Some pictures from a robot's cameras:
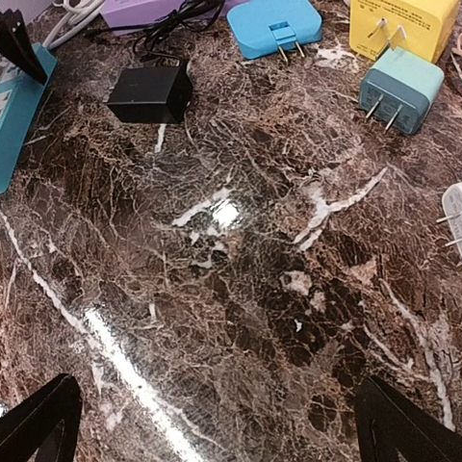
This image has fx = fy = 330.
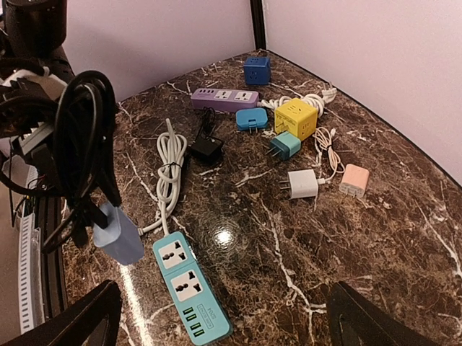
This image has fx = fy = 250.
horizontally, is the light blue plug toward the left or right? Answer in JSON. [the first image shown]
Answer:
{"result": "right"}
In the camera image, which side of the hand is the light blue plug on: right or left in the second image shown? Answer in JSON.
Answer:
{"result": "left"}
